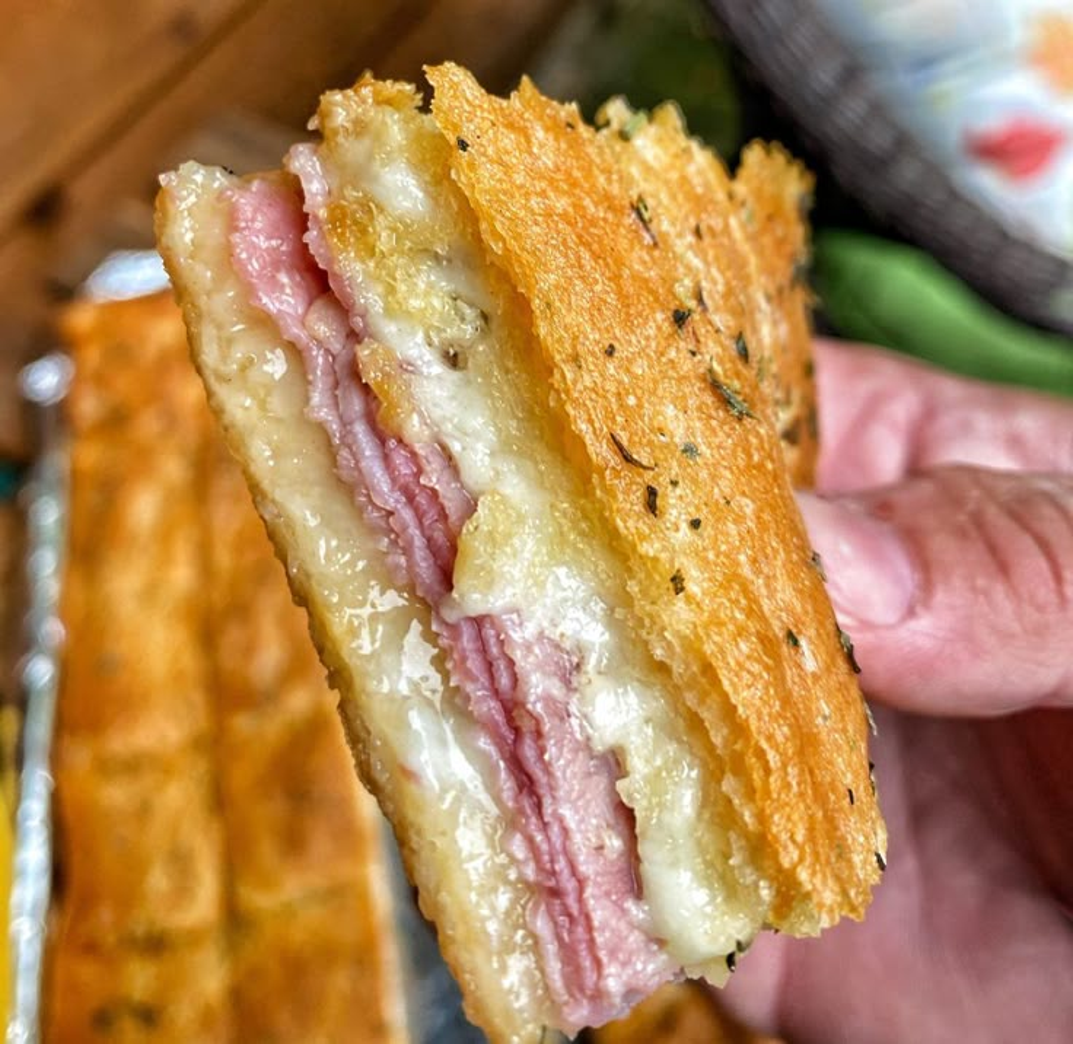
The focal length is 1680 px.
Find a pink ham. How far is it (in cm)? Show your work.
Position in the image: (480, 649)
Opposite edges: (261, 182), (633, 999)
Span in the image = √((633 − 261)² + (999 − 182)²) = 898 px
Physical span ≈ 7.1 cm
Distance from the camera = focal length × physical span / span in the image = 1680 × 7.1 / 898 = 13.3 cm
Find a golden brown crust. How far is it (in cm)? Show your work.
Position in the image: (732, 486)
Opposite edges: (452, 66), (860, 912)
Span in the image = √((860 − 452)² + (912 − 66)²) = 939 px
Physical span ≈ 7.3 cm
Distance from the camera = focal length × physical span / span in the image = 1680 × 7.3 / 939 = 13.1 cm
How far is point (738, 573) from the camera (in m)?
0.132
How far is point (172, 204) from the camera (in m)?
0.134
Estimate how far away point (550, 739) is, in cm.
13.2
